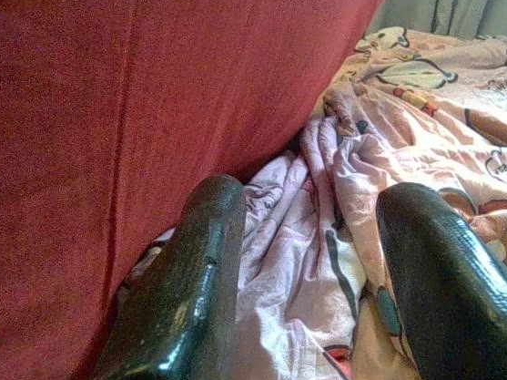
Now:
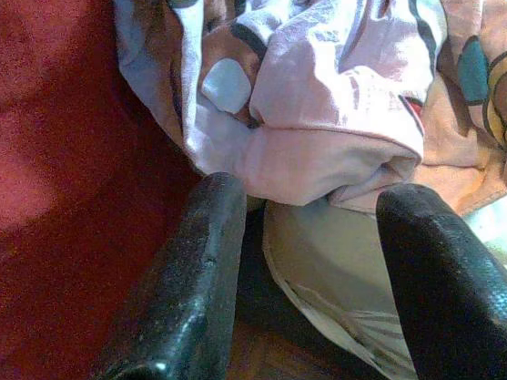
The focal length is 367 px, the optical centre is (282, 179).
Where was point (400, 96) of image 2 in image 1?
[325, 350]
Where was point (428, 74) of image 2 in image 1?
[351, 320]
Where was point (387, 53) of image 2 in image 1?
[318, 305]
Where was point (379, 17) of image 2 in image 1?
[310, 278]
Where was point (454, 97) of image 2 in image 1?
[378, 329]
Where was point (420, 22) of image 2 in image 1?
[341, 278]
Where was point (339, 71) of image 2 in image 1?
[282, 327]
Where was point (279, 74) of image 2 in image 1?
[235, 340]
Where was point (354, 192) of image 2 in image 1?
out of view
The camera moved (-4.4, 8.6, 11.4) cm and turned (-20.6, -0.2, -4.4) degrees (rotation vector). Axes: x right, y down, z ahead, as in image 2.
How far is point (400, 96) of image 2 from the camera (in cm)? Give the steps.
In image 1: (325, 350)
Lens distortion: small
With the camera's turn undone = (325, 350) rotated by (20.6, 0.2, 4.4) degrees = (315, 210)
Shift in y = 210 - 96 = 114 px
Pixels from centre = 210 - 179 = 31 px
Depth = (focal length · move down - pixels from centre · move ahead) / shift = (367 · 8.6 - 31 · 11.4) / 114 = (3156.2 - 353.4) / 114 = 2802.8 / 114 = 24.6 cm
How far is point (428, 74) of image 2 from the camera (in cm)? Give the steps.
In image 1: (351, 320)
Lens distortion: small
With the camera's turn undone = (351, 320) rotated by (20.6, 0.2, 4.4) degrees = (342, 186)
Shift in y = 186 - 74 = 112 px
Pixels from centre = 186 - 179 = 7 px
Depth = (focal length · move down - pixels from centre · move ahead) / shift = (367 · 8.6 - 7 · 11.4) / 112 = (3156.2 - 79.8) / 112 = 3076.4 / 112 = 27.5 cm
